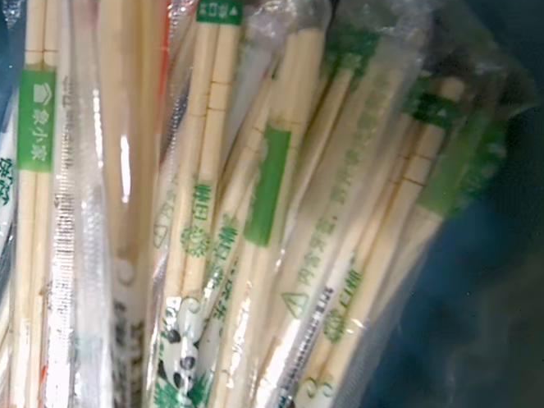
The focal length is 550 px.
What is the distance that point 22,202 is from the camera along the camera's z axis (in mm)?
144

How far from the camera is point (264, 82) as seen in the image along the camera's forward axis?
0.444 ft

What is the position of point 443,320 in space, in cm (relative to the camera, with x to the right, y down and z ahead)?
(3.8, 2.5, 15.4)

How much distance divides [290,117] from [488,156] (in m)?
0.04

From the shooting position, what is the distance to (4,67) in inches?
5.85

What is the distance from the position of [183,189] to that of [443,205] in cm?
6.0

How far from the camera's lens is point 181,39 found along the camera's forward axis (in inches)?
5.26

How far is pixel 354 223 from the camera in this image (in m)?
0.15

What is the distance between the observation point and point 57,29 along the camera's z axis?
0.14m

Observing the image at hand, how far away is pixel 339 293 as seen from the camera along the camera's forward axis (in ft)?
0.50

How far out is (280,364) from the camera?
15.5 cm

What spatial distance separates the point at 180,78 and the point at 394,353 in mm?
87

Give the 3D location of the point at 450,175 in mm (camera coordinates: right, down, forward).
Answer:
(38, -7, 144)

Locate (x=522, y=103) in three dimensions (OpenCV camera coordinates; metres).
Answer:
(0.051, -0.021, 0.140)

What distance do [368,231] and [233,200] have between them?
1.30 inches

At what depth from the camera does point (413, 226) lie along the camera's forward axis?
14.7cm

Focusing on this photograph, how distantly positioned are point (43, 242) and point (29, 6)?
6.1 cm
